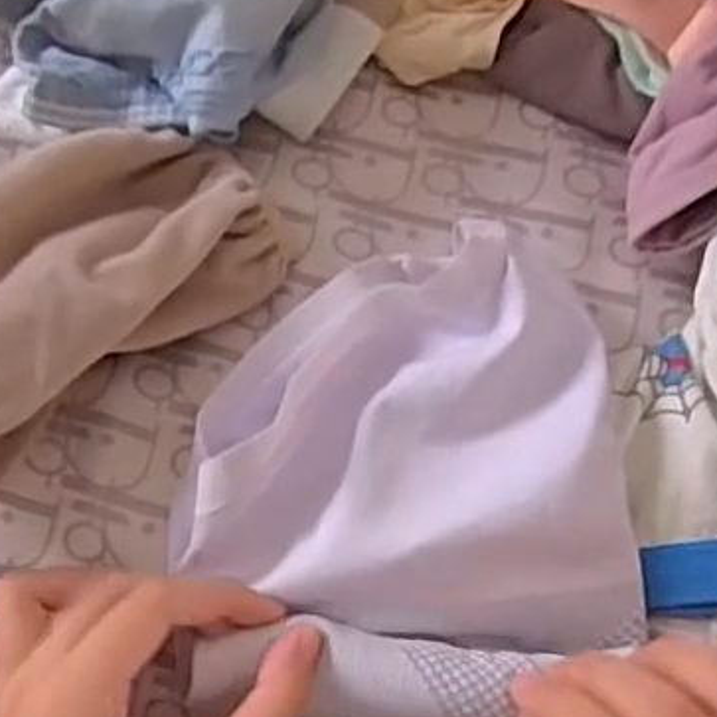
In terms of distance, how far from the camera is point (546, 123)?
47.4 cm

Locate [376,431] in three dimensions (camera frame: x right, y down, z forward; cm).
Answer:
(0.6, 2.6, 39.8)

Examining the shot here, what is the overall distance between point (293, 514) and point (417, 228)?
12.4 centimetres

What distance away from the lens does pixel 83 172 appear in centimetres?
41.7

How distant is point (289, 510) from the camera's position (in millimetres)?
409

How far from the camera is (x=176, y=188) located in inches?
17.29

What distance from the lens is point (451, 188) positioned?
0.463 meters

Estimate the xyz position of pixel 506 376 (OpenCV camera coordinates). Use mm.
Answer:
(50, 7, 404)

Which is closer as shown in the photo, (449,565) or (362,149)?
(449,565)

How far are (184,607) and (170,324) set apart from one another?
0.342 feet

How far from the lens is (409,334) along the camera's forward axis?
41.2cm

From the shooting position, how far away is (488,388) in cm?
40.3

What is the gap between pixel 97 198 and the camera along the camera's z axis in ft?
1.401

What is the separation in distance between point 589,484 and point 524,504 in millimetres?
24

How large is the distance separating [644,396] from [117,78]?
0.751 feet

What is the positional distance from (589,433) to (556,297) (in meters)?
0.051

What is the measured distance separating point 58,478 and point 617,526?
0.640 feet

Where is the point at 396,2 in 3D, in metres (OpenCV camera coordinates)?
(0.014, -0.140, 0.474)

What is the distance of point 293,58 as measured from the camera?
1.485 ft

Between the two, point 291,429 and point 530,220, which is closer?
point 291,429

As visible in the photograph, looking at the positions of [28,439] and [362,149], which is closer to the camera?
[28,439]
